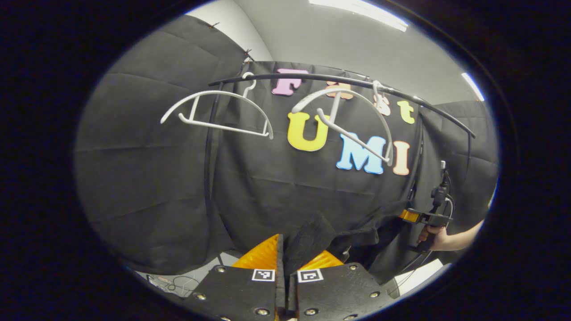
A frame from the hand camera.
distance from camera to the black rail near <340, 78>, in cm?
About 26.0 cm from the camera.

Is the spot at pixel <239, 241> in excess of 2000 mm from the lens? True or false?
False.

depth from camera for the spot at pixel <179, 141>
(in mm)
Approximately 657 mm.

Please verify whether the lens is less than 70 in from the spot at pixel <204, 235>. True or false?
True.

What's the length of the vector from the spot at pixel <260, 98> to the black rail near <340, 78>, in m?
Somewhere around 0.919 m.

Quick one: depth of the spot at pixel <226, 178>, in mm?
The camera is 1043 mm from the spot at pixel <226, 178>.

